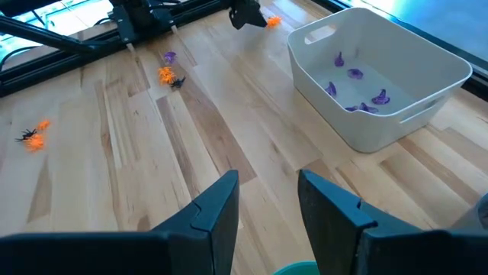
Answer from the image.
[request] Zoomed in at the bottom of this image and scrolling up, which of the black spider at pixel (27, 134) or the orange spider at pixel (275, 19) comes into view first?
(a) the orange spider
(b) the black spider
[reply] (b) the black spider
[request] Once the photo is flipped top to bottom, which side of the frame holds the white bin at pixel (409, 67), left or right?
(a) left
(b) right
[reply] (b) right
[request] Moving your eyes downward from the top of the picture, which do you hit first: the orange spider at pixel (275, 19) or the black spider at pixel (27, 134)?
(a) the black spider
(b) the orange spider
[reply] (b) the orange spider
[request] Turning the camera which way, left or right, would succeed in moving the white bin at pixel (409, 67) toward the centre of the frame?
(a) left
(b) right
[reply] (b) right
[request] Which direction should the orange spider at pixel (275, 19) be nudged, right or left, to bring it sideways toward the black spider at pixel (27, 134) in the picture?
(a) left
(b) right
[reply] (a) left
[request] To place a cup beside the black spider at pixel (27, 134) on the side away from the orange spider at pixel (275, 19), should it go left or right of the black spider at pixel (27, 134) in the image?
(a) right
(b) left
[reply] (b) left
